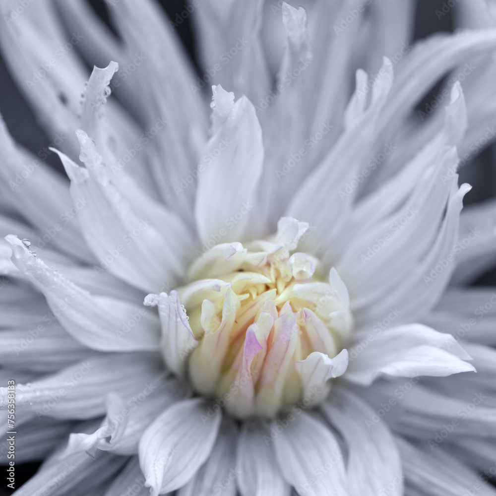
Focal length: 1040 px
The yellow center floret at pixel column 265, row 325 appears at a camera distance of 15.4 centimeters.
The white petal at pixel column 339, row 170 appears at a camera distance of 16.8 centimeters.
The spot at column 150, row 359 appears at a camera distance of 16.6 centimeters.
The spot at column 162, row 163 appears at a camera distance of 17.7 centimeters.
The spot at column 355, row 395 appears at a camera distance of 16.6 centimeters.
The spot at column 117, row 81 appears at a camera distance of 18.7 centimeters.
